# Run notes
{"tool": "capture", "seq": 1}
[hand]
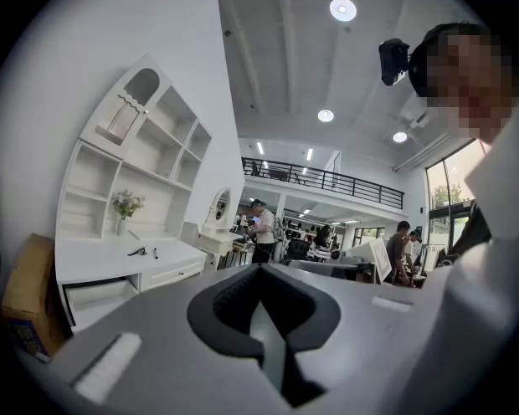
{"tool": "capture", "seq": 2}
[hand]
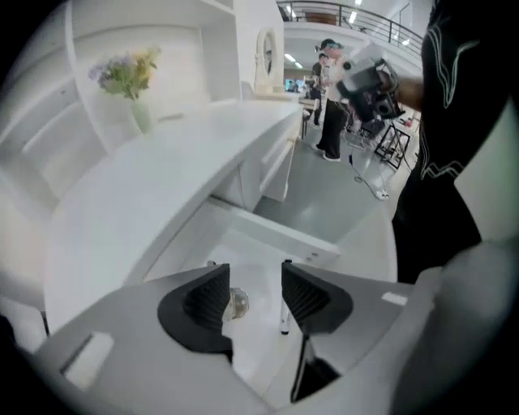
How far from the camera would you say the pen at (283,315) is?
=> The pen at (283,315) sits 0.6 ft from the camera.
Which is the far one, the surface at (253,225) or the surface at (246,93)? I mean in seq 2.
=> Between the surface at (253,225) and the surface at (246,93), the more distant from the lens is the surface at (246,93).
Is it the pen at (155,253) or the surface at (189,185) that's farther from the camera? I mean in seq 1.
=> Between the pen at (155,253) and the surface at (189,185), the object deeper in the scene is the surface at (189,185).
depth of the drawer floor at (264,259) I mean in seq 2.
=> The distance between the lens and the drawer floor at (264,259) is 0.9 ft.
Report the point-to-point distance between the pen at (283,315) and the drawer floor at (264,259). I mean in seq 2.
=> Between the pen at (283,315) and the drawer floor at (264,259), the distance is 0.4 ft.
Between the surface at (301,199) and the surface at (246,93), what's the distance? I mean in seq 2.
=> Straight-line distance, the surface at (301,199) to the surface at (246,93): 3.8 ft.
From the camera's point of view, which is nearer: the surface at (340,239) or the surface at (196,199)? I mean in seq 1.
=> Weighing the surface at (340,239) against the surface at (196,199) for camera distance, the nearer is the surface at (196,199).
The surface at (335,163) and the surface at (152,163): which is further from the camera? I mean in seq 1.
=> Seen from the camera, of the surface at (335,163) and the surface at (152,163) the further one is the surface at (335,163).
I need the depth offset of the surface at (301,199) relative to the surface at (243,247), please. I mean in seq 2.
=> Seen from the camera, the surface at (301,199) lies further off than the surface at (243,247) by about 2.9 ft.
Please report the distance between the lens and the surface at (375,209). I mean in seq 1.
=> The camera is separated from the surface at (375,209) by 12.5 ft.
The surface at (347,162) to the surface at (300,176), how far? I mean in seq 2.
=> Between the surface at (347,162) and the surface at (300,176), the distance is 3.5 ft.
